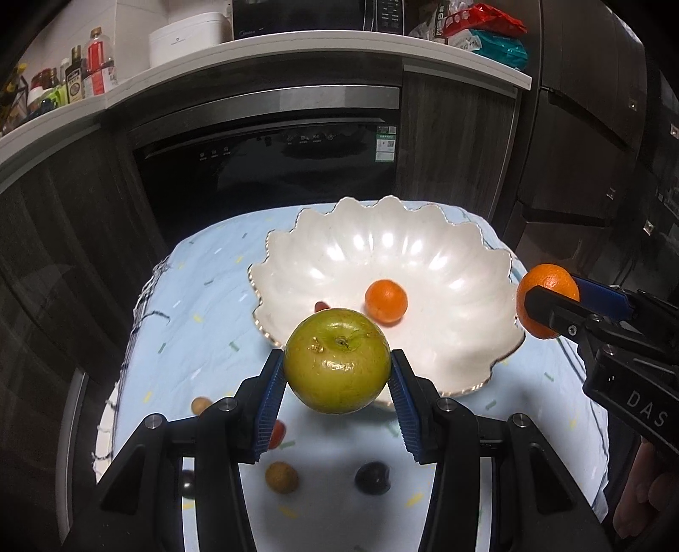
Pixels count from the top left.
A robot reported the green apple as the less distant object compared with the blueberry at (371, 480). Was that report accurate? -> yes
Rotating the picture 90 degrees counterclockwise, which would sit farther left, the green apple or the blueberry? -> the green apple
